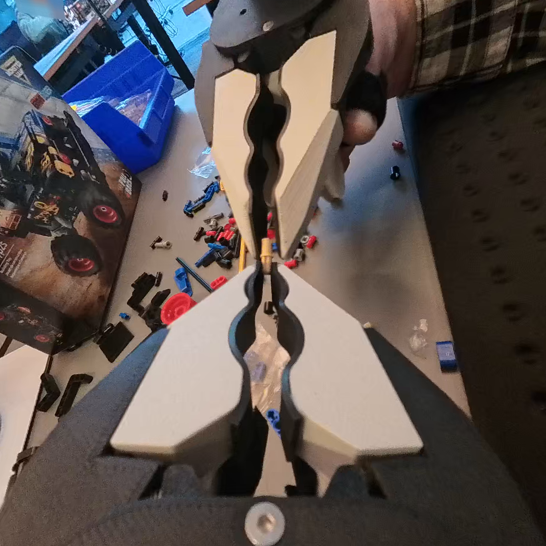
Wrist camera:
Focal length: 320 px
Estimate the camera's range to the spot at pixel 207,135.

It's about 16.9 centimetres away.

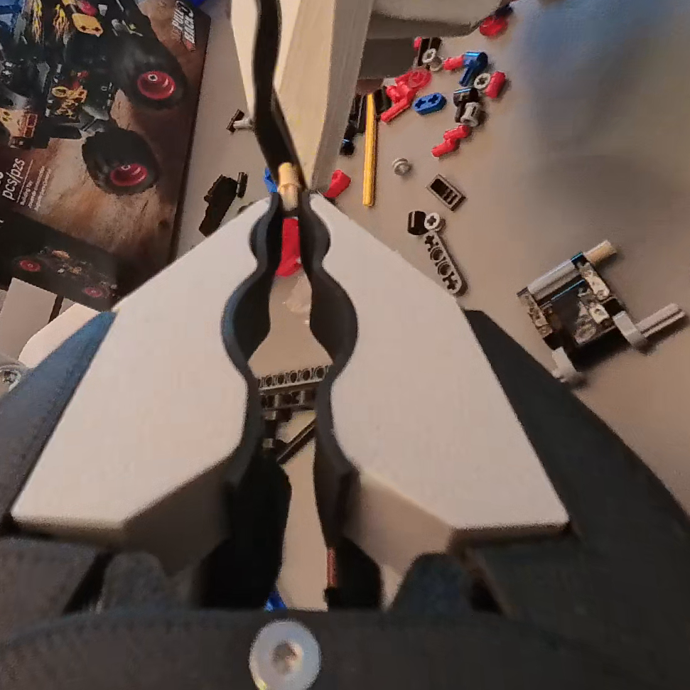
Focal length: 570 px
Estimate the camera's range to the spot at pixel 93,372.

It's about 8.1 centimetres away.

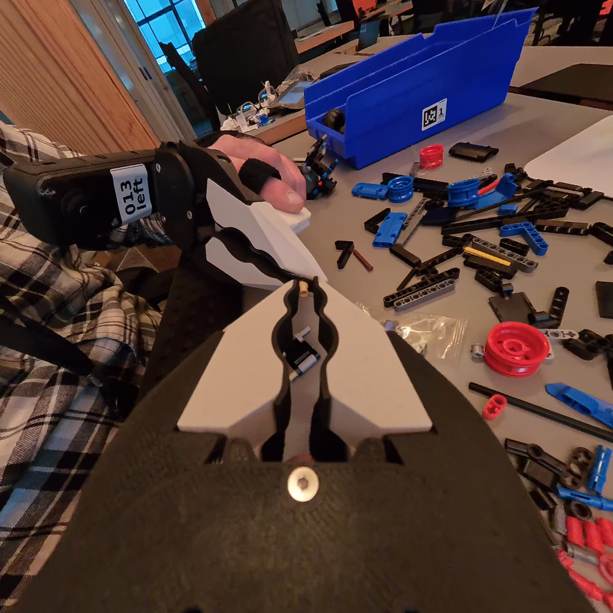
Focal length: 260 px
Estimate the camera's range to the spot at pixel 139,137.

It's about 61.2 centimetres away.

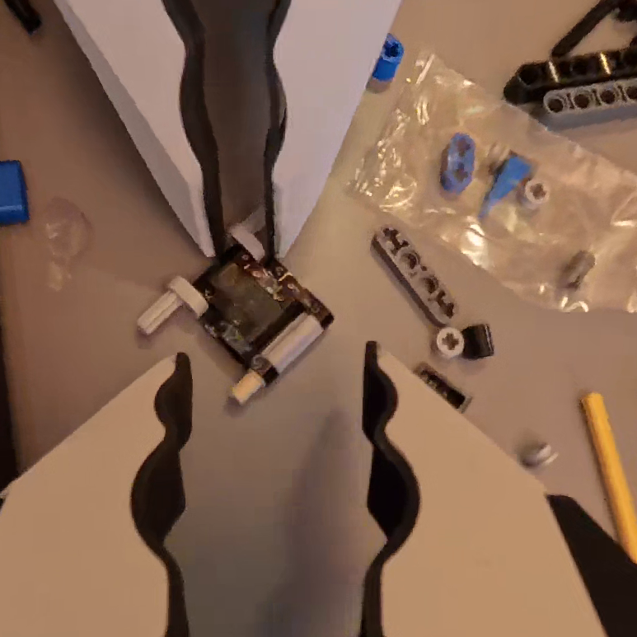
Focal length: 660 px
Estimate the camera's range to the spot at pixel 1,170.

It's about 16.3 centimetres away.

